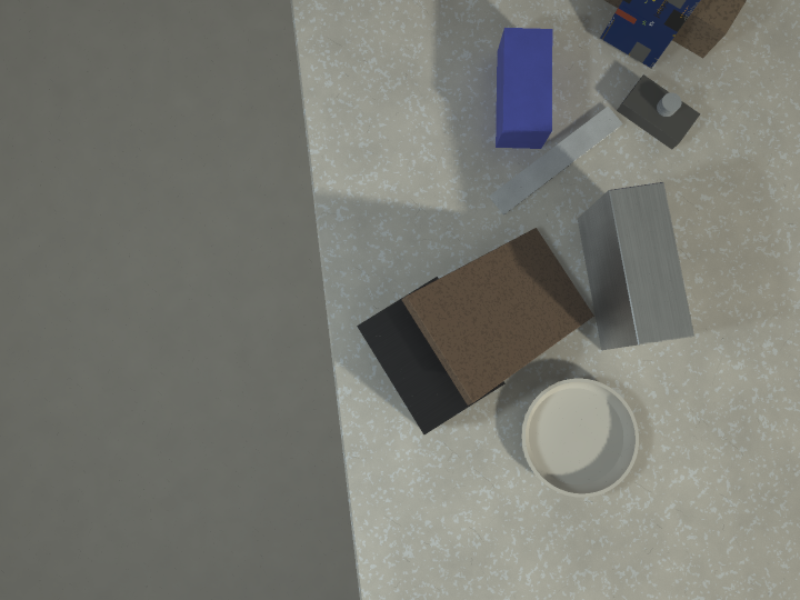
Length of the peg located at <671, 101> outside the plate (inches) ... 0.5
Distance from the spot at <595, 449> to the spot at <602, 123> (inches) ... 11.5
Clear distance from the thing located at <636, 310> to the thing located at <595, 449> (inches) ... 1.1
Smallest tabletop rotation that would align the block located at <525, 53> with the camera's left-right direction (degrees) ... 88
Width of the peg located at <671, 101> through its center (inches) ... 0.7
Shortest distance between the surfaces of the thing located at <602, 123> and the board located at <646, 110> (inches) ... 0.2
